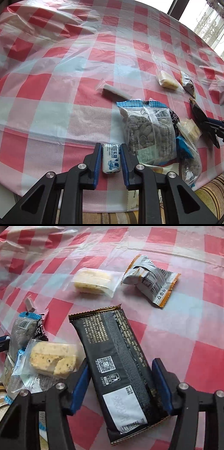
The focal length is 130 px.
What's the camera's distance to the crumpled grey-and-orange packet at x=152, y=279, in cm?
13.7

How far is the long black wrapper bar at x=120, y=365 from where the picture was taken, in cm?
11.1

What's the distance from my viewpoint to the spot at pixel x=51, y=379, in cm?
13.6

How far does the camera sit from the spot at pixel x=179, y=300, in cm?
14.0

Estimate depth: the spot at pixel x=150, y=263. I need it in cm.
13.9

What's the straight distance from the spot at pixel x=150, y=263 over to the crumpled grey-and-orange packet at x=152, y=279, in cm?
2.5

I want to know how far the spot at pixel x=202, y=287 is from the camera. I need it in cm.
13.5

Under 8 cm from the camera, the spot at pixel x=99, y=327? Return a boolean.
False

